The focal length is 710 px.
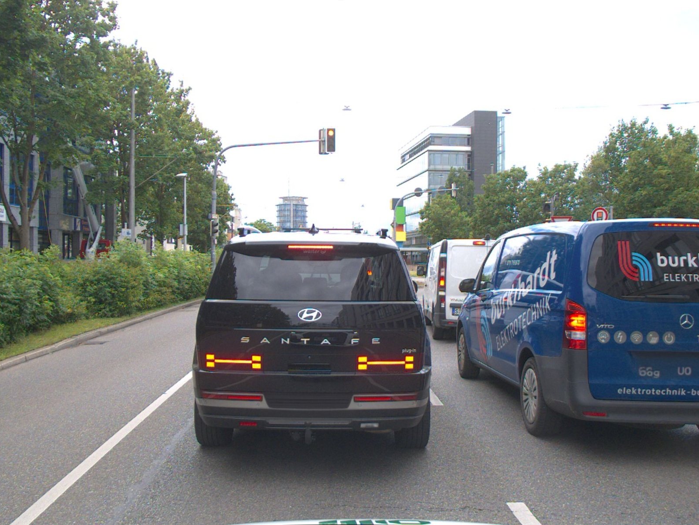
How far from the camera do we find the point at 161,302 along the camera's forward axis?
69.6 ft

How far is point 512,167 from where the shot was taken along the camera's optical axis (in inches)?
2683

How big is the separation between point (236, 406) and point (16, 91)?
23.5 m

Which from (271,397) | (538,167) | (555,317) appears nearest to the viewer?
(271,397)

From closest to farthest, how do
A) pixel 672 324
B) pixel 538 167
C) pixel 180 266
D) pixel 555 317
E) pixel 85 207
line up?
pixel 672 324 → pixel 555 317 → pixel 180 266 → pixel 85 207 → pixel 538 167

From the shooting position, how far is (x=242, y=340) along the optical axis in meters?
4.89

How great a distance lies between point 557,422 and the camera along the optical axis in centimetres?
614

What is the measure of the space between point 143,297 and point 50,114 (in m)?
10.6

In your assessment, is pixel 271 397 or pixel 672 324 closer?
pixel 271 397

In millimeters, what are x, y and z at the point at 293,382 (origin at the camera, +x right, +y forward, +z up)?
(-383, 4851, -786)

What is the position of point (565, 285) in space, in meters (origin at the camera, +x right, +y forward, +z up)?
(1.81, 5.93, -0.18)

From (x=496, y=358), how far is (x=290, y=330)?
3584mm

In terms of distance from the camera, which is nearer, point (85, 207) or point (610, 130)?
point (85, 207)

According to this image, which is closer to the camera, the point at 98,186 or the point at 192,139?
the point at 98,186

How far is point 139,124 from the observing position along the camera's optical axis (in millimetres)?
41823

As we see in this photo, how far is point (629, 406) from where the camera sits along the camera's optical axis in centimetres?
545

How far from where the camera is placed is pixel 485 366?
883 cm

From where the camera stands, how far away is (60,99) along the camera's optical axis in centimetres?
2520

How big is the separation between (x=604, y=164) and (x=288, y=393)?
62098mm

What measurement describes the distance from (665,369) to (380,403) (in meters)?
2.19

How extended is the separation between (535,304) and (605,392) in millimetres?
1148

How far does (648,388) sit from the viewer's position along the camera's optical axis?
18.1ft

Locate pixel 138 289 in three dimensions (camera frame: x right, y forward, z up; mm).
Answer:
(-5533, 18441, -684)
